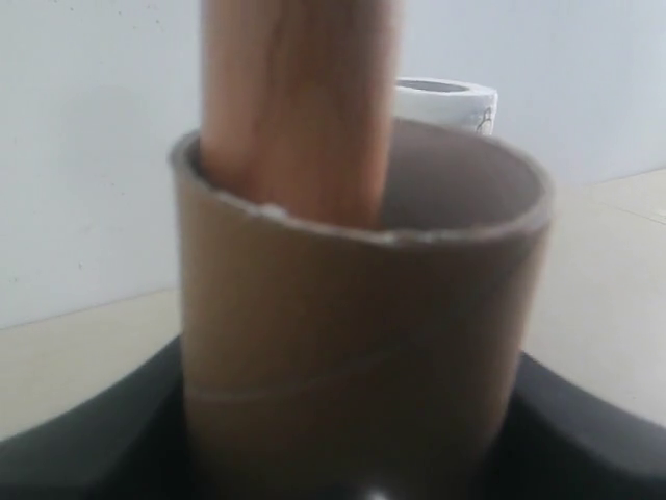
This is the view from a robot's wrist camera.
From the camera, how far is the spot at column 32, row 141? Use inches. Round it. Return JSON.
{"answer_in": 17}
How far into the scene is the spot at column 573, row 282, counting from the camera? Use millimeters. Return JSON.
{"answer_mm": 603}
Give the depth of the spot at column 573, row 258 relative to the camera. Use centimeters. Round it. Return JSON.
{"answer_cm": 66}
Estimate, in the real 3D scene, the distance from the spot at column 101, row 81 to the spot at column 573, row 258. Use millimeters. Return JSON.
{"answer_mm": 577}
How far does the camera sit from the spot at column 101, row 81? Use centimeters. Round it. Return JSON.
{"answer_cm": 43}
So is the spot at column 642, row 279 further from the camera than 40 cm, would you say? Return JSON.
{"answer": true}
